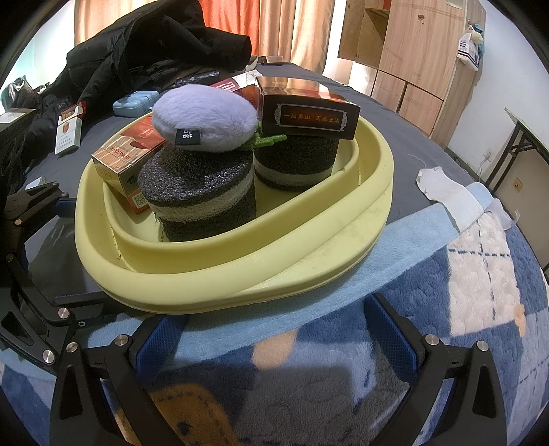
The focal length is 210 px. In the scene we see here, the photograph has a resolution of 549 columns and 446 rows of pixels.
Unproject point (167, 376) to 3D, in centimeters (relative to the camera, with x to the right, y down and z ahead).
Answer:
(-5.1, 6.5, 7.9)

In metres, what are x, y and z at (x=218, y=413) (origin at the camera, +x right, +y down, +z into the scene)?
(-0.025, 0.080, 0.072)

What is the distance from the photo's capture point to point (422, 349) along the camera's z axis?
0.198 feet

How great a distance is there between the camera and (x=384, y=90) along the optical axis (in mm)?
1343

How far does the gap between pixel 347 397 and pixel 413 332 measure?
0.045 m

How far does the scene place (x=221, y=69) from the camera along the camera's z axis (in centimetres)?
35.3

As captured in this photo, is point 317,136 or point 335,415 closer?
point 335,415

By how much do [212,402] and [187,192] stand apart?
0.310 feet

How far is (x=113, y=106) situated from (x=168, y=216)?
433mm

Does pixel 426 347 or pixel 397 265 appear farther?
pixel 397 265

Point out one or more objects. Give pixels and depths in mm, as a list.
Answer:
- blue plush blanket (446, 309): 100 mm
- dark box (309, 110): 92 mm

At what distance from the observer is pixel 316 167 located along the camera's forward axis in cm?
12.2

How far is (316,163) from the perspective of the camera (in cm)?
11.9

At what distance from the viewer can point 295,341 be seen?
95 mm

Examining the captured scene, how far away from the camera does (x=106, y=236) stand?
0.309ft

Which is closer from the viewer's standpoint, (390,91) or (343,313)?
(343,313)

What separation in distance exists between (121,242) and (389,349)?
0.445 feet

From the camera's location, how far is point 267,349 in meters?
0.092
